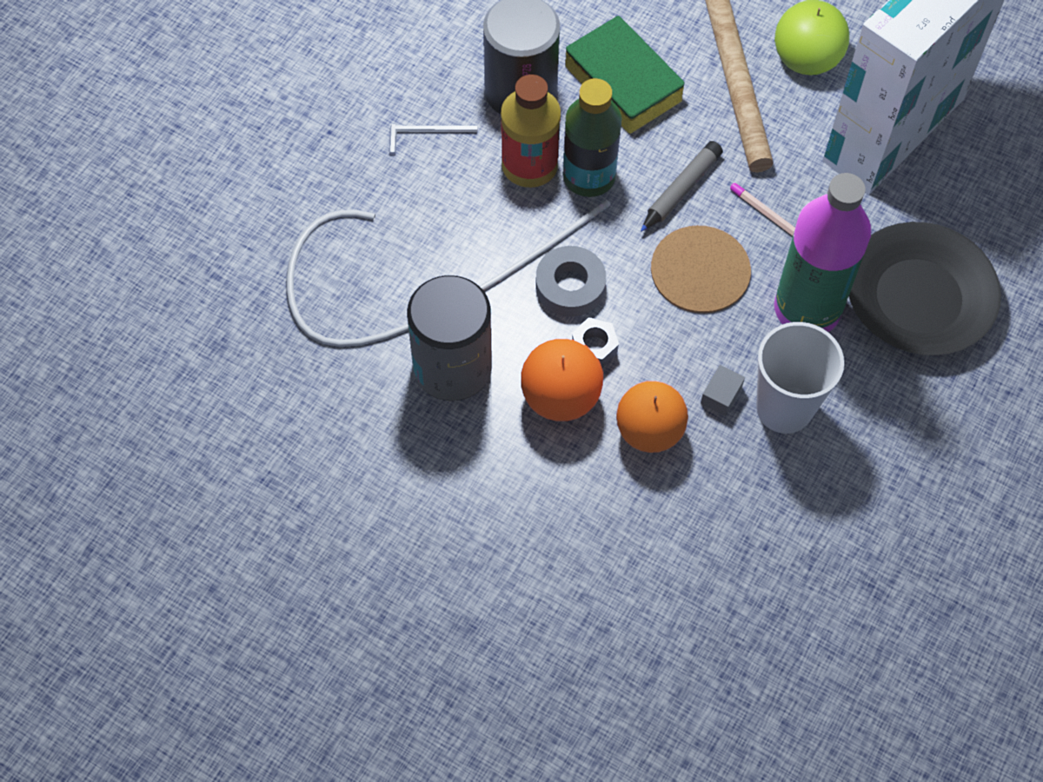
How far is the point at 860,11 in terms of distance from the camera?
5.642 feet

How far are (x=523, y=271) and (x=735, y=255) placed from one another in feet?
0.672

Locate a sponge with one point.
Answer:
(626, 71)

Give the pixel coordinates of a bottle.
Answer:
(530, 133)

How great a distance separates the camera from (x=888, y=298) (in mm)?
1560

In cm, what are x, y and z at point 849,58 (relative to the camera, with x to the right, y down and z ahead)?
(33.8, -34.3, 169.2)

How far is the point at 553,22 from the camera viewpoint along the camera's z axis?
1572 millimetres

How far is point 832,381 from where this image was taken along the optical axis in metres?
1.439

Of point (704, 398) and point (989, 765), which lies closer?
point (989, 765)

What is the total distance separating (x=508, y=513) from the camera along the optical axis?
1463 mm

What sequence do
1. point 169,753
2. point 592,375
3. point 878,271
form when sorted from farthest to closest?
point 878,271 > point 592,375 > point 169,753

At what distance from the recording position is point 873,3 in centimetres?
172.5

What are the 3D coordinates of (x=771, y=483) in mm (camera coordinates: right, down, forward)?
(225, 83, 1478)

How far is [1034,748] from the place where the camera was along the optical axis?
1.372 m

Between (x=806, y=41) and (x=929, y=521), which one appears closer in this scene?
(x=929, y=521)

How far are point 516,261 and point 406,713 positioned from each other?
17.82 inches

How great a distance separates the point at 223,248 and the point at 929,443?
2.266ft

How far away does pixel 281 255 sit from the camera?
62.27 inches

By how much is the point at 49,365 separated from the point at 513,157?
47.9 centimetres
